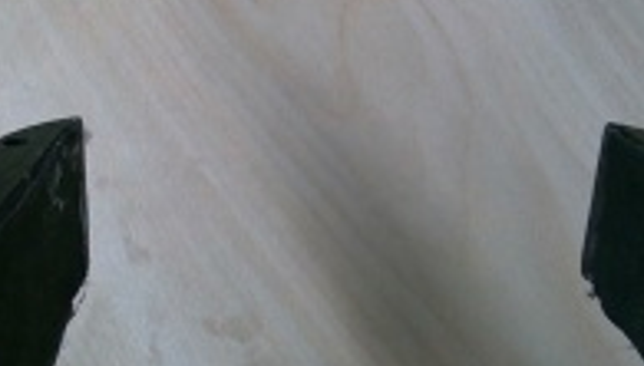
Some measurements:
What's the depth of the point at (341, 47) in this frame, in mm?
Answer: 157 millimetres.
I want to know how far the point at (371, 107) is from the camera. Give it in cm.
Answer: 15.6 centimetres.
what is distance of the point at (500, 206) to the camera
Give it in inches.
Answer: 6.0 inches.
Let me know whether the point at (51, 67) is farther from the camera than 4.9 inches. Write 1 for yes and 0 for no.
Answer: 1
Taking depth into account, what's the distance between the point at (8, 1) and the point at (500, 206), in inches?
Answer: 4.8 inches.
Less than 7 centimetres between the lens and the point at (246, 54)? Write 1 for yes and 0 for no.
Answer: 0
